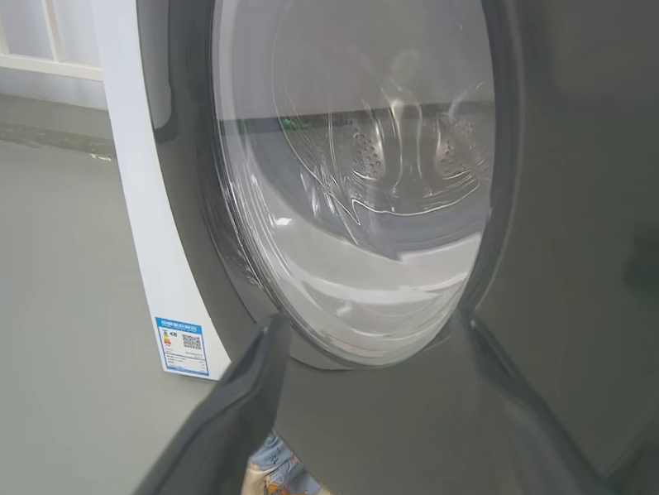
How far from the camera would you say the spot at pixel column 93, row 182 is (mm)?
1193 millimetres
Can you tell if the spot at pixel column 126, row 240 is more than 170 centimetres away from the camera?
no
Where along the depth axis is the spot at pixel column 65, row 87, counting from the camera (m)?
1.323 metres
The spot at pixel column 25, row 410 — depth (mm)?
599 millimetres
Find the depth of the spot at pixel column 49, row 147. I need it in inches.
51.9 inches
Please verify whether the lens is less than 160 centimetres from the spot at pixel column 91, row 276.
yes
